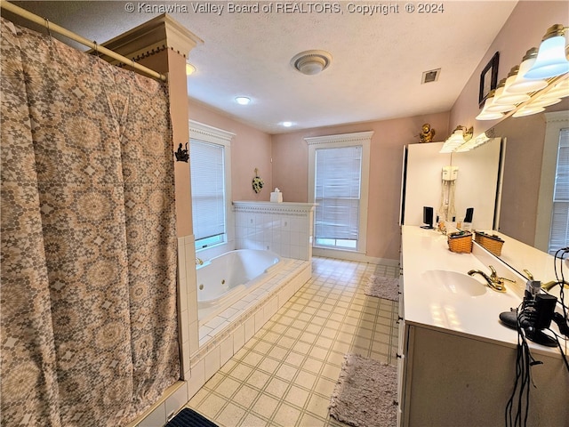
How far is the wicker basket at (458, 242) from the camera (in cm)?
184.7
